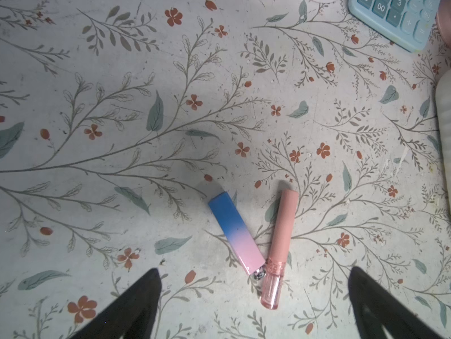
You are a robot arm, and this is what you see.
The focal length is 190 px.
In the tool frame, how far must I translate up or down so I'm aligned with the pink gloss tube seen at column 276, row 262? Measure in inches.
Down: 2.5 inches.
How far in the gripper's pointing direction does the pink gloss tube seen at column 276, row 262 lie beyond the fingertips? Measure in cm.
Around 5.9 centimeters.
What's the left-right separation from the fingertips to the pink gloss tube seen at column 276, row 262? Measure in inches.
Right: 0.9 inches.
